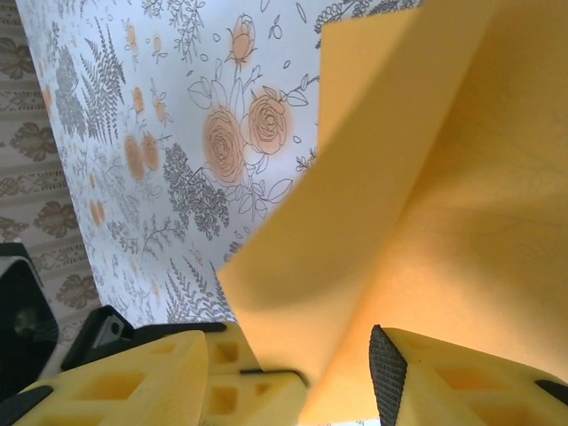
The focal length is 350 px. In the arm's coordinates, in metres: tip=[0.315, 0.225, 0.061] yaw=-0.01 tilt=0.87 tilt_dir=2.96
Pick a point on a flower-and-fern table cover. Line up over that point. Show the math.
Flower-and-fern table cover: at (182, 101)
Going straight down, the gripper lands at: (395, 282)
Error right in the picture ≈ -0.150 m
Error up in the picture ≈ 0.065 m
Picture right, in the arm's axes = (cos(yaw), sin(yaw)) = (cos(-0.01), sin(-0.01)) = (1.000, -0.010)
Picture up, in the arm's axes = (-sin(yaw), cos(yaw)) = (0.010, 1.000)
Move = error right × picture right + error up × picture up = -0.150 × (1.000, -0.010) + 0.065 × (0.010, 1.000) = (-0.149, 0.067) m
Goal = tip + move = (0.315, 0.225) + (-0.149, 0.067) = (0.166, 0.292) m
Distance to move = √((-0.149)² + 0.067²) = 0.163 m
Lined up to begin with (within 0.02 m)? 0.163 ≥ 0.02, so no
